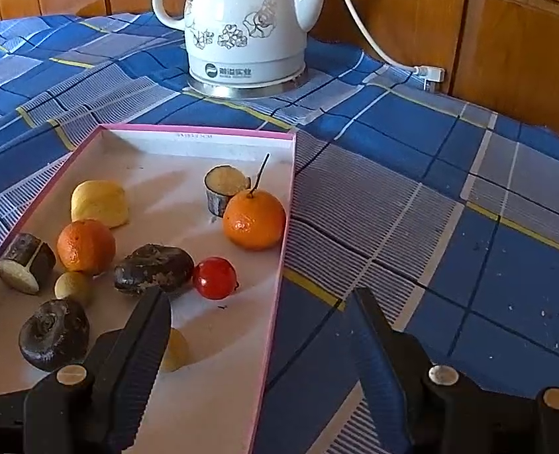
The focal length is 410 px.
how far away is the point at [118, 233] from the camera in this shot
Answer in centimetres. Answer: 28.4 cm or so.
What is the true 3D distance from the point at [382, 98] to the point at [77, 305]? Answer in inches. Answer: Straight line: 15.5 in.
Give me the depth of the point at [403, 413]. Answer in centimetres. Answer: Its depth is about 7.1 cm.
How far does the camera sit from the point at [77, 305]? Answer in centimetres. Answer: About 21.1 cm.
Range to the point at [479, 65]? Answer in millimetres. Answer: 463 mm or so.
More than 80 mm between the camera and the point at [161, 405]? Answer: Yep.
